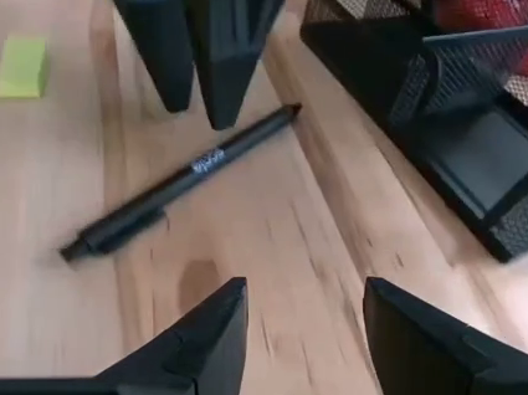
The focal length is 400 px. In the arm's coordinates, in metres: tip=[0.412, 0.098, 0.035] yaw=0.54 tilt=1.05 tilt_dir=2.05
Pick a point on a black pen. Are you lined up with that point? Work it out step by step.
Black pen: at (183, 183)
Spot straight below the gripper: (289, 353)
Error right in the image ≈ -0.048 m
Error up in the image ≈ 0.074 m
Image right, in the arm's axes = (cos(yaw), sin(yaw)) = (cos(0.54), sin(0.54)) = (0.858, 0.514)
Image up, in the arm's axes = (-sin(yaw), cos(yaw)) = (-0.514, 0.858)
Move = error right × image right + error up × image up = -0.048 × (0.858, 0.514) + 0.074 × (-0.514, 0.858) = (-0.079, 0.039) m
Target = tip + move = (0.412, 0.098) + (-0.079, 0.039) = (0.333, 0.137) m
Length of the move = √((-0.079)² + 0.039²) = 0.088 m
Lined up (within 0.02 m)? 0.088 ≥ 0.02, so no
